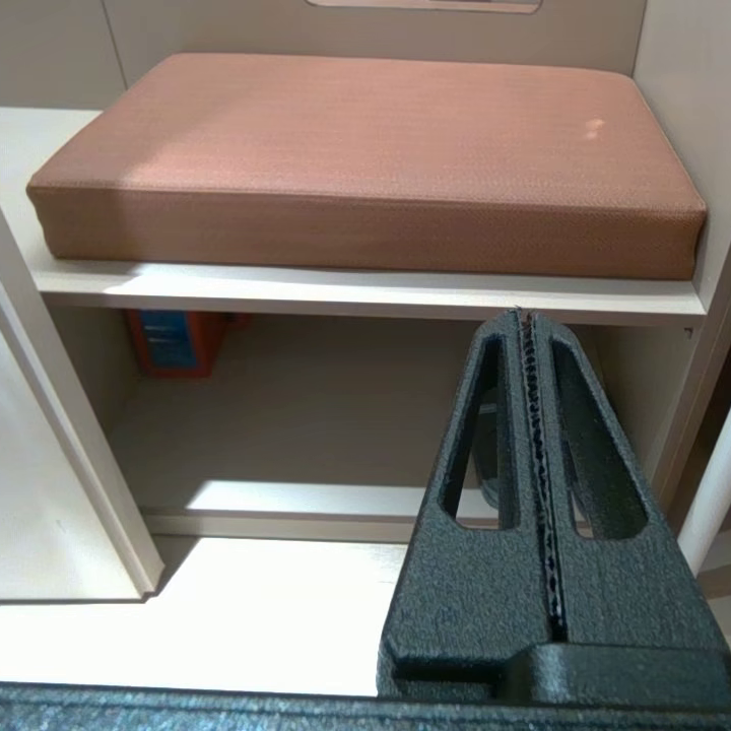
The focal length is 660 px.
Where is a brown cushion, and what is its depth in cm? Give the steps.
Position in the image: (290, 160)
Edges: (57, 152), (686, 174)
Size in the image = √((686 − 57)² + (174 − 152)²) = 629 px
Physical size ≈ 67.9 cm
Distance = focal length × physical size ÷ size in the image = 660 × 67.9 ÷ 629 = 71.2 cm
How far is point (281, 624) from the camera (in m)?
0.860
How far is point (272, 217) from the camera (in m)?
0.672
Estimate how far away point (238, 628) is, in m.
0.854
